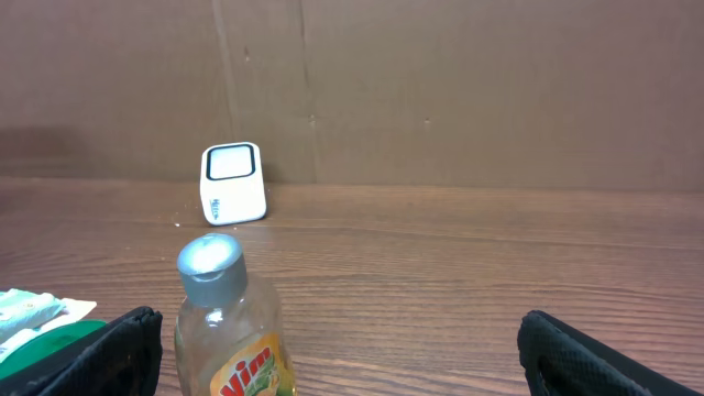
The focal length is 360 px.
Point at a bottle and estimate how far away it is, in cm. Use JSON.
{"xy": [233, 361], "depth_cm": 18.2}
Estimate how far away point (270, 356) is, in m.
0.20
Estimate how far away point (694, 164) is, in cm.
53.1
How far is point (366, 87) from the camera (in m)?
0.57
